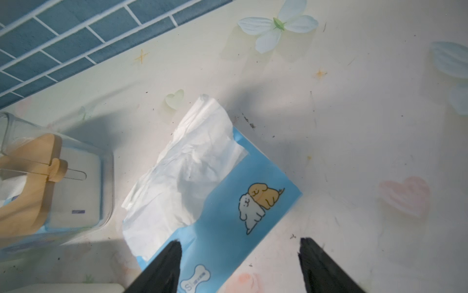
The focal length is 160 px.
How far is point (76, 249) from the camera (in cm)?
23.3
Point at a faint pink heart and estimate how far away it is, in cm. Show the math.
Location: (403, 196)
Opposite edges: (402, 212), (406, 178)
Size in the image = √((406 - 402)² + (212 - 178)²) = 34 px
Physical size ≈ 2.9 cm
Depth = focal length · physical size / size in the image = 160 · 2.9 / 34 = 13.6 cm
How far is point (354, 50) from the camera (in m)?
0.205
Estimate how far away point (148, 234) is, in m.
0.118
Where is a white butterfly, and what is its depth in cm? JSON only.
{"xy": [277, 24], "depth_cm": 25.4}
